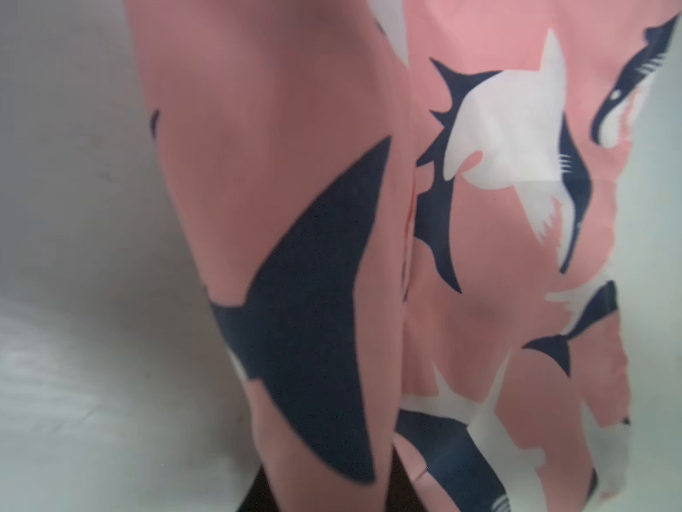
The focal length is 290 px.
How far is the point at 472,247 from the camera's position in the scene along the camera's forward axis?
128 millimetres

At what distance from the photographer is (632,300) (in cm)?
24.5

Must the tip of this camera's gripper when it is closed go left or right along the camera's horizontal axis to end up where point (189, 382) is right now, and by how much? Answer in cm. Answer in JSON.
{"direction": "left", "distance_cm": 4.4}

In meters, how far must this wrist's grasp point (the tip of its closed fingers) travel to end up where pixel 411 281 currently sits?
0.056

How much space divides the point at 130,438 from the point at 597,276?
0.249m

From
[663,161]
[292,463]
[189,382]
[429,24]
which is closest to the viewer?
[292,463]

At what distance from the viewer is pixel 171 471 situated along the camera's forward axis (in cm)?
8.9

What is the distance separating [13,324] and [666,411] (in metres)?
0.500

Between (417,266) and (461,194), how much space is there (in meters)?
0.035

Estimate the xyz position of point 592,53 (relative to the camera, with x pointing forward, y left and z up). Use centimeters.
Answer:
(16.8, -14.1, 10.7)

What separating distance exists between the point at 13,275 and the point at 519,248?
0.602 ft

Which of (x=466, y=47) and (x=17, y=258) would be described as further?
(x=466, y=47)

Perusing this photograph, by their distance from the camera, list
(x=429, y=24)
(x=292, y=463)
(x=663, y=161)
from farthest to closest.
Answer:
(x=663, y=161) > (x=429, y=24) > (x=292, y=463)

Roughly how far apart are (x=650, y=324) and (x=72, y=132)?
405mm

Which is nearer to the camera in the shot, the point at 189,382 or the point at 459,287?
the point at 189,382

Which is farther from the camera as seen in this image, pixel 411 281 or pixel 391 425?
pixel 411 281

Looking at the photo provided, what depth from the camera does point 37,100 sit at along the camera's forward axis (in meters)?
0.066

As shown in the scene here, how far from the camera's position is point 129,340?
8.0cm

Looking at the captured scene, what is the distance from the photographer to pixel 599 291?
18.9 centimetres

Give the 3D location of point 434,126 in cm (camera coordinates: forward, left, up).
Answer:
(11.5, -3.7, 4.8)

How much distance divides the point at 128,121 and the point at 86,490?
97 millimetres

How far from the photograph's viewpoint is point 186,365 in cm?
8.8

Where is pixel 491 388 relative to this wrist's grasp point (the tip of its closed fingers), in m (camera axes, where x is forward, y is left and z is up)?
(0.045, -0.075, -0.008)

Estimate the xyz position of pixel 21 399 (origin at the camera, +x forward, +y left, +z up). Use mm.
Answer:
(70, 82, -34)

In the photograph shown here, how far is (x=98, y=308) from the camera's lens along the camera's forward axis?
76 mm

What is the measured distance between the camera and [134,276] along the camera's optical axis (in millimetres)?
79

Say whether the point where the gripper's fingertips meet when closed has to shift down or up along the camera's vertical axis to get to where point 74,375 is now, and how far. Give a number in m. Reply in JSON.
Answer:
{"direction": "up", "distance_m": 0.020}
